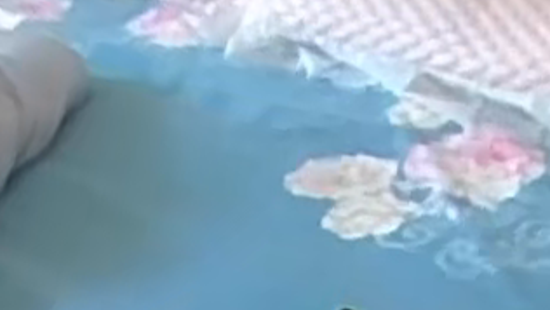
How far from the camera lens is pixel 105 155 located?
102.2cm

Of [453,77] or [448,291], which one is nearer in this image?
[448,291]

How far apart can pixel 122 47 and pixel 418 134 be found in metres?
0.372

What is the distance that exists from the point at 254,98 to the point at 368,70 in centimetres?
9.9

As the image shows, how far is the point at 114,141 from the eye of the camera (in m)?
1.041

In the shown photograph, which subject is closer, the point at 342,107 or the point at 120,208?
the point at 120,208

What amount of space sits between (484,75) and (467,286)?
0.315 m

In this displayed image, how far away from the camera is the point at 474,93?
1.056 metres

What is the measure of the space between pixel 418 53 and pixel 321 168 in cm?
16.0

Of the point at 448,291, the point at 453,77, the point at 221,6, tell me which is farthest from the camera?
the point at 221,6

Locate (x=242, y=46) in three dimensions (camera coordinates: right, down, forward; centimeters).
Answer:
(-2.9, -10.0, 121.0)

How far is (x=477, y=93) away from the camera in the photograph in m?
1.055

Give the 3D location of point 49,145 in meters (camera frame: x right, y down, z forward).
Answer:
(-0.175, -0.007, 1.037)

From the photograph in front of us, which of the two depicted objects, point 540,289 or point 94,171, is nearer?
point 540,289

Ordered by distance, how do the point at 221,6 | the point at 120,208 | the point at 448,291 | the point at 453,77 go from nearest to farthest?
the point at 448,291, the point at 120,208, the point at 453,77, the point at 221,6

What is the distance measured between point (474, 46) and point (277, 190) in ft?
0.724

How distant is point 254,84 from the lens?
1.145 metres

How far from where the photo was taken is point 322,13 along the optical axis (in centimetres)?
116.7

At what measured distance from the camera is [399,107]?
1074mm

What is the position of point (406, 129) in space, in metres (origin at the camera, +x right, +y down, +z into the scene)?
(0.105, -0.020, 1.042)

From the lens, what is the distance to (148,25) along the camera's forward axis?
1.349 meters

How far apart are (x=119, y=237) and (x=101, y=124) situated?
0.210 m

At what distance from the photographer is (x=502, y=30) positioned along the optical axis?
106.2 cm
